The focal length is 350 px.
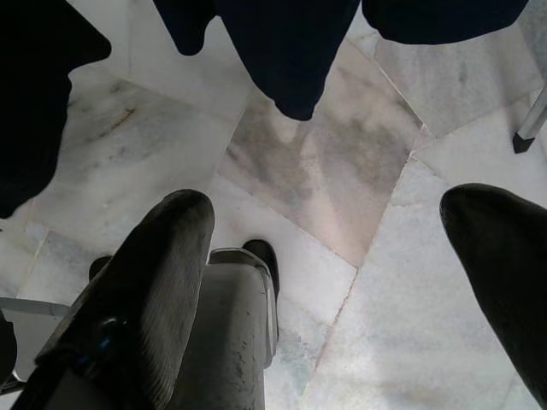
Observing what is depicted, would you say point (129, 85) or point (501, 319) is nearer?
point (501, 319)

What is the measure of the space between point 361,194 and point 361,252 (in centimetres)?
10.3

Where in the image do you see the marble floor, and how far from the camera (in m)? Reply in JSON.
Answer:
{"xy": [326, 170], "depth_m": 0.610}

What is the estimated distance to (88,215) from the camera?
608 millimetres

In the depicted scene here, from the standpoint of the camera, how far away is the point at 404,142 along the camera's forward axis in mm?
611

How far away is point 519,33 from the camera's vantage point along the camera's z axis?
0.62 meters

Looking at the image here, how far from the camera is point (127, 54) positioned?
62.9 cm

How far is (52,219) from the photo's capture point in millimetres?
605

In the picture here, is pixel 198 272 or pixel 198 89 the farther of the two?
pixel 198 89

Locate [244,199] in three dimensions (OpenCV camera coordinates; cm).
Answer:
(-5.4, 0.0, 60.9)

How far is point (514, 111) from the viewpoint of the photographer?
2.016 feet

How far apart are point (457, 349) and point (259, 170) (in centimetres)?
47.9

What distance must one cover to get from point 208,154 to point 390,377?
0.52m

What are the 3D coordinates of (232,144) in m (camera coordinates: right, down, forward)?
(-0.077, -0.099, 0.615)

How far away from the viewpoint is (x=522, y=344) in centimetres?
7.1

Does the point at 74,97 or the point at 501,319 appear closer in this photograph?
the point at 501,319

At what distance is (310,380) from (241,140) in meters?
0.45

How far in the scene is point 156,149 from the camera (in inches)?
24.30
